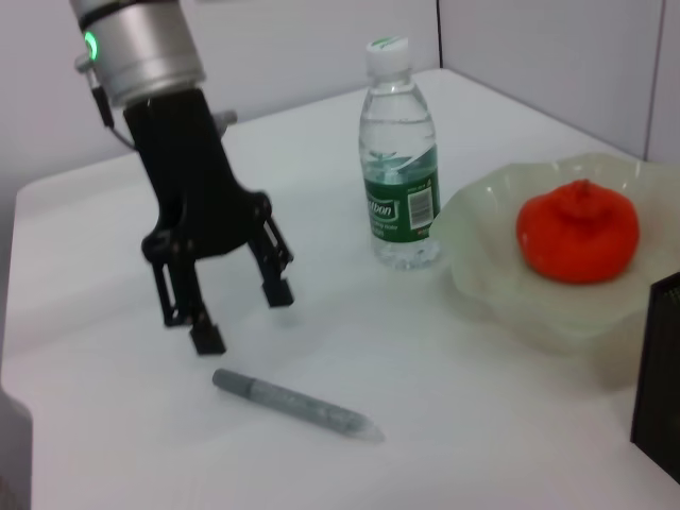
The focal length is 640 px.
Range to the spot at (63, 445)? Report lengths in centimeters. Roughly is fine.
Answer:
Roughly 43 cm.
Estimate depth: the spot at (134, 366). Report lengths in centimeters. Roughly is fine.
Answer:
Estimated at 48 cm.
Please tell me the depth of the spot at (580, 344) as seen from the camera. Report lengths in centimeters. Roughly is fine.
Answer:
That's 43 cm.
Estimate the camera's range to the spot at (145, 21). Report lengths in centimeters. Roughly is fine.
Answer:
Roughly 36 cm.
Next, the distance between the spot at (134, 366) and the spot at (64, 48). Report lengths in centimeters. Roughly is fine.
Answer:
approx 46 cm
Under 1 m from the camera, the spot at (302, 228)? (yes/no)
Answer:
yes
